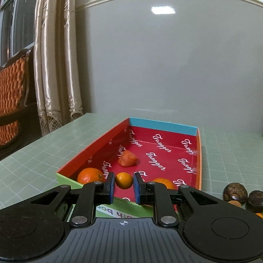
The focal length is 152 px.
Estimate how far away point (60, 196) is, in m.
0.078
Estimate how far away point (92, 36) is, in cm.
54.2
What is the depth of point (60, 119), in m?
0.615
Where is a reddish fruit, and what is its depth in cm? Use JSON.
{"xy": [128, 159], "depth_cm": 26.9}
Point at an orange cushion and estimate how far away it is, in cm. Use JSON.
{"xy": [1, 97], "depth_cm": 74.6}
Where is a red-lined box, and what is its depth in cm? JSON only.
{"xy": [94, 145], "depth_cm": 24.2}
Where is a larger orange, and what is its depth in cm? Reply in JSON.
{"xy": [89, 175], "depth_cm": 19.2}
